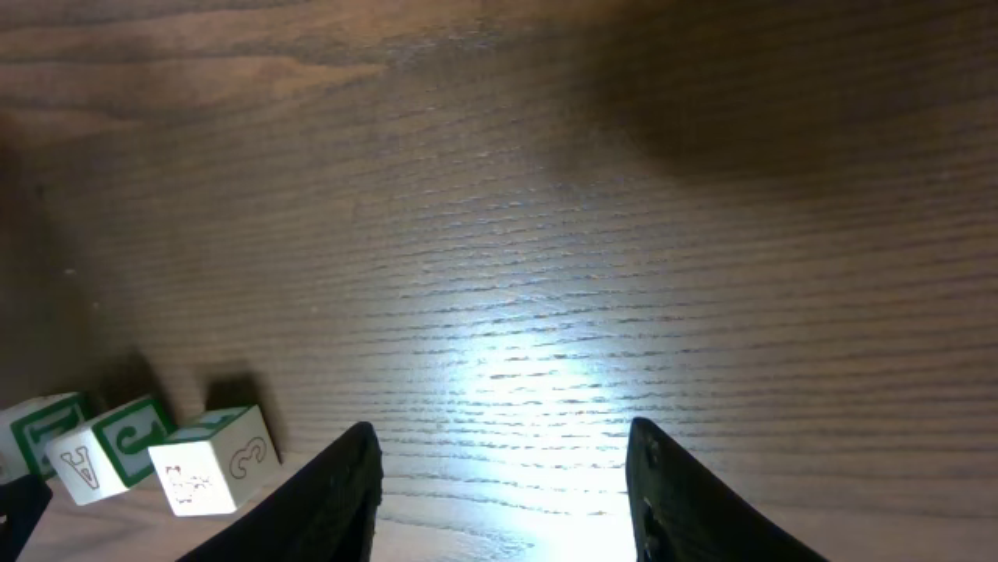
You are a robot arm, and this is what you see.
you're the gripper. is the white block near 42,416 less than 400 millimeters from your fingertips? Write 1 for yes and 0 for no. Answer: 1
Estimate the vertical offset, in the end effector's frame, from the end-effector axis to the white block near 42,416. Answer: 69 millimeters down
